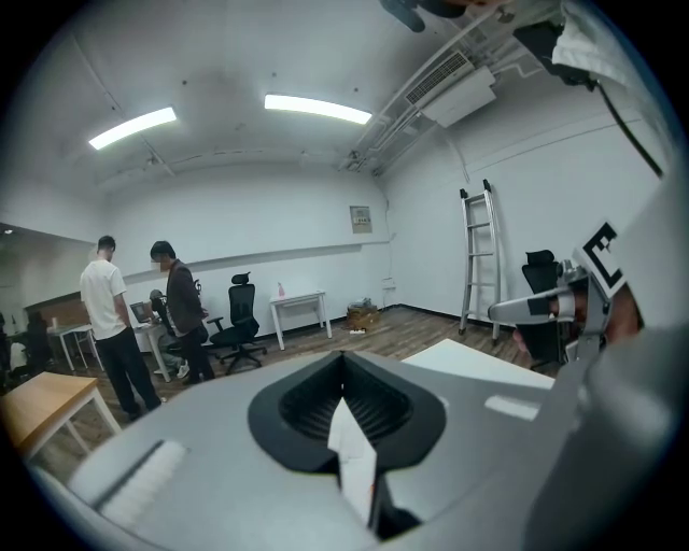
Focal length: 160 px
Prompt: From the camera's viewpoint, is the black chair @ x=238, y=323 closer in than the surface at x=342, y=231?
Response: Yes.

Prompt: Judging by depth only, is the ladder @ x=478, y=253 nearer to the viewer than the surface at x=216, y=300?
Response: Yes.

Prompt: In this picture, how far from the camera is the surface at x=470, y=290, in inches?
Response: I'd say 61 inches.

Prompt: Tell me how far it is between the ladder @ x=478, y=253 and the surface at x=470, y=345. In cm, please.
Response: About 99 centimeters apart.

